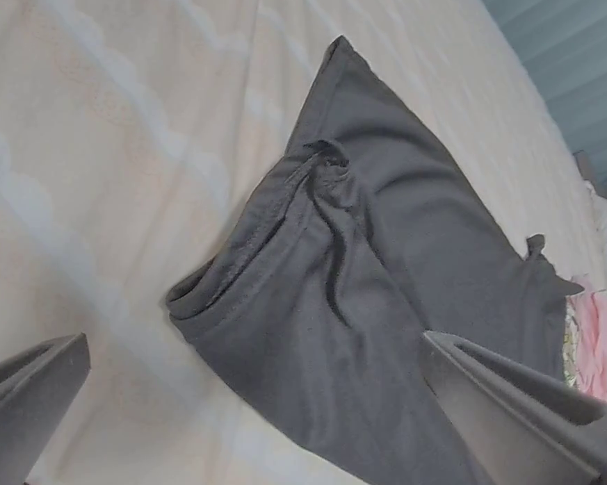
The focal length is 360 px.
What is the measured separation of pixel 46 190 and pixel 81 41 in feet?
0.271

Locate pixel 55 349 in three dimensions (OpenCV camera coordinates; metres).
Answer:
(-0.061, 0.030, 0.080)

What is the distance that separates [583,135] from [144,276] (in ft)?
6.545

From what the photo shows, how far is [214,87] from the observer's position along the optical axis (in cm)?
19.4

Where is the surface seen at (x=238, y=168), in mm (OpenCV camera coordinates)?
(-36, -41, 196)

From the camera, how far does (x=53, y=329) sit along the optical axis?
12.2cm

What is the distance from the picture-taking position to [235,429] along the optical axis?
6.52 inches

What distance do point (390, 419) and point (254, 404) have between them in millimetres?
104

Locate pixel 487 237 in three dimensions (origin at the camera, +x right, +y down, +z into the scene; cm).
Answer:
(21.1, 0.0, 40.3)

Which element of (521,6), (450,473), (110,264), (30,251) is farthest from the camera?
(521,6)

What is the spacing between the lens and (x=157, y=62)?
17.1cm

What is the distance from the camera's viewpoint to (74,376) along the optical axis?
87mm

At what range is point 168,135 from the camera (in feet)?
0.555

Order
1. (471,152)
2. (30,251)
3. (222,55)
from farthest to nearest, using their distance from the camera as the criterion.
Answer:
(471,152) > (222,55) > (30,251)

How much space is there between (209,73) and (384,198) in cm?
16.0

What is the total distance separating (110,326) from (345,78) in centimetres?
24.7

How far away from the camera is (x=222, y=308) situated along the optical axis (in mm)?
165

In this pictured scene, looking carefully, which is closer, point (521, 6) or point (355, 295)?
point (355, 295)

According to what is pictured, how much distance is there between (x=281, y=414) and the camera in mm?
180

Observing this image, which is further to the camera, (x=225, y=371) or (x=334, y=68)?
(x=334, y=68)

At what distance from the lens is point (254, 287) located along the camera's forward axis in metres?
0.178

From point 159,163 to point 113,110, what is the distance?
0.116 feet

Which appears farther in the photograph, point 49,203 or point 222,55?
point 222,55
